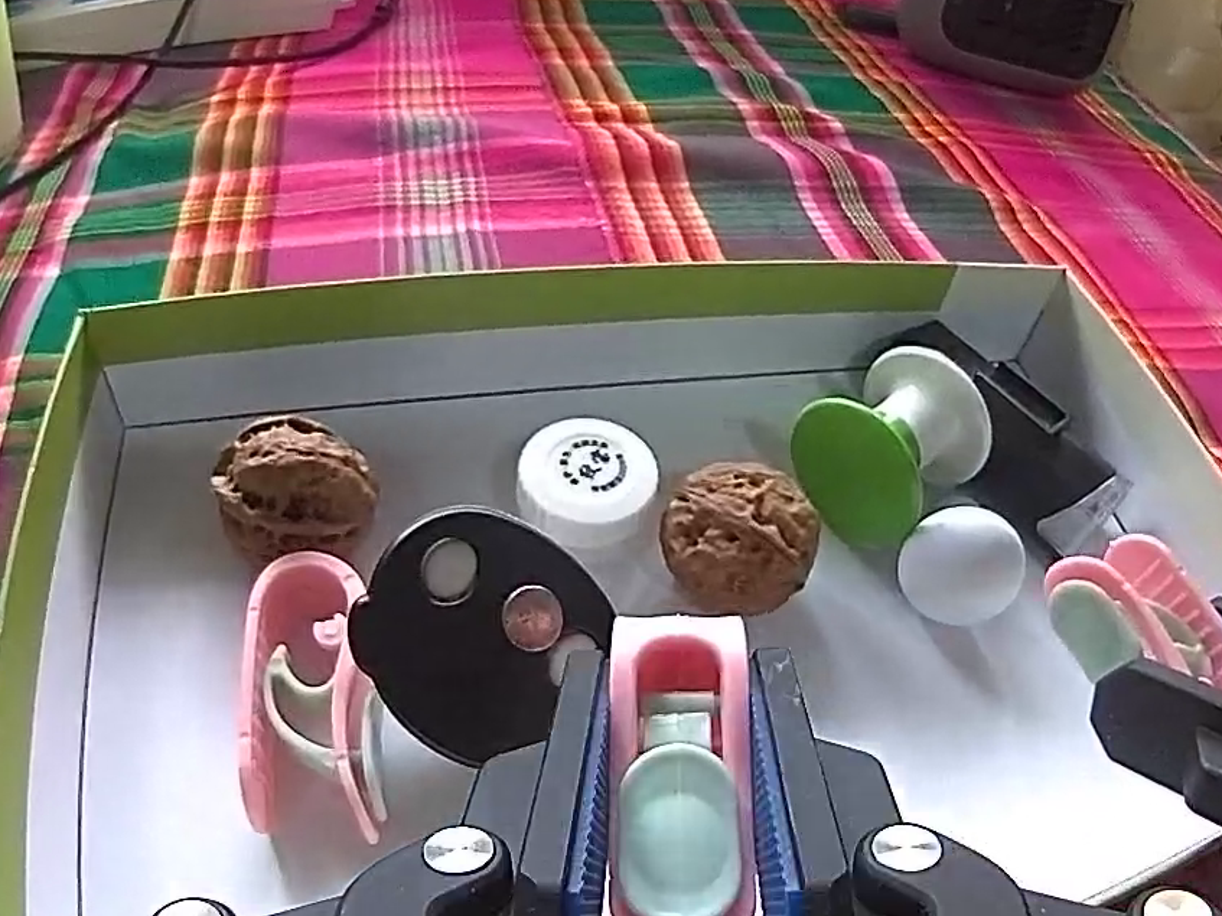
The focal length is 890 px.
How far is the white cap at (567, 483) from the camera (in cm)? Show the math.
Real size ≈ 2.6 cm
Endpoints: (517, 483), (658, 483)
Size in pixels = 658 - 517 = 141 px
Distance = focal length * real size / size in pixels = 890 * 2.6 / 141 = 16.4 cm
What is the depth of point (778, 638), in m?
0.171
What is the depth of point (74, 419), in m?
0.145
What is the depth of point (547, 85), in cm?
31.1
